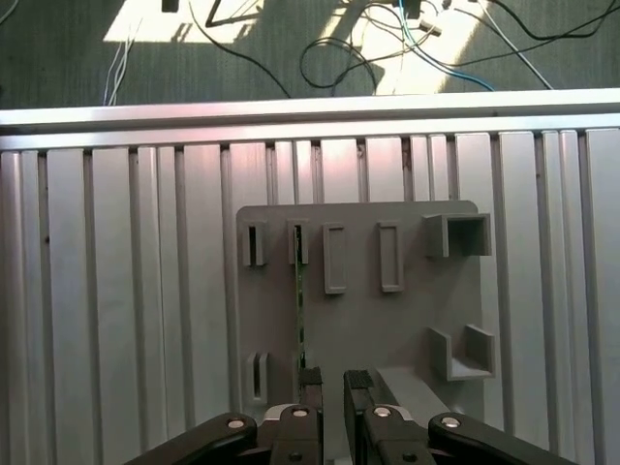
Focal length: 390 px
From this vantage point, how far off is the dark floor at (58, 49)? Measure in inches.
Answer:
About 46.2 inches.
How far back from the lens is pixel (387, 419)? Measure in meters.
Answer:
Around 0.114 meters.
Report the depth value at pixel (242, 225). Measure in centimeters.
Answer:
32.2 centimeters, roughly.
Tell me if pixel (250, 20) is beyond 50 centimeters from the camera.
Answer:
yes
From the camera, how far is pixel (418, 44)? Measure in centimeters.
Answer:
119.2 centimeters or so.
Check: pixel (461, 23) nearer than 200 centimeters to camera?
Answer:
yes
